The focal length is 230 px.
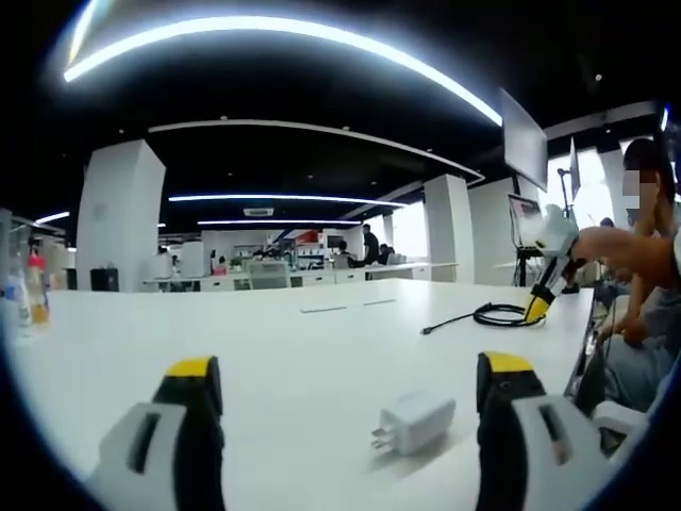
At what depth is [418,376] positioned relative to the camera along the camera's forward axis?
0.727 feet

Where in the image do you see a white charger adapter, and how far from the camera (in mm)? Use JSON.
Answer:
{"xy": [413, 418], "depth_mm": 105}

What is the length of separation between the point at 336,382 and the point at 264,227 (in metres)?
5.948

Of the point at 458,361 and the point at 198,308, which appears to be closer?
the point at 458,361

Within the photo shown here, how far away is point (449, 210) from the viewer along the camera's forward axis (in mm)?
4194

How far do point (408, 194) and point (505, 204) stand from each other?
8.543 feet

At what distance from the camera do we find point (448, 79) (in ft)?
5.022

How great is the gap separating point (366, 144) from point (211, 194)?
11.530ft

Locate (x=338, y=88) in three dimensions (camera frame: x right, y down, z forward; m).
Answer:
(-0.077, -1.910, 2.067)

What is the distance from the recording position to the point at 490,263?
4.571 meters

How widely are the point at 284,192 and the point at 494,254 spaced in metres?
5.129

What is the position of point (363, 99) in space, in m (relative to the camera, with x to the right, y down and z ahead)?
(0.218, -1.911, 2.277)

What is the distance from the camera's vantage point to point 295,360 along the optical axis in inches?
11.25

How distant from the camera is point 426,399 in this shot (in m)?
0.123

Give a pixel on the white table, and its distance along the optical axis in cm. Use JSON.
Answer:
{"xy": [298, 362], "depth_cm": 28.0}

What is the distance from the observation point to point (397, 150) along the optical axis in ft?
11.579

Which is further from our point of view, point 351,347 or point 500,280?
point 500,280

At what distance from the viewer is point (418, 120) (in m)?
2.690

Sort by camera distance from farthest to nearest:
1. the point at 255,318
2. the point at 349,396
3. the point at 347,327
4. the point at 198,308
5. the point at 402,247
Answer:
the point at 402,247 > the point at 198,308 > the point at 255,318 > the point at 347,327 > the point at 349,396
